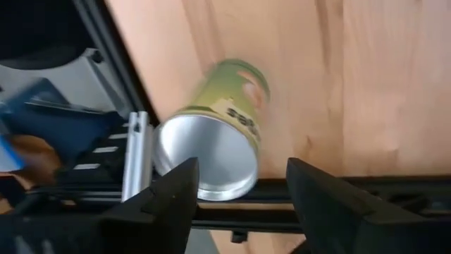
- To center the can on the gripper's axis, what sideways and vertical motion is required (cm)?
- 2 cm left, then 1 cm up
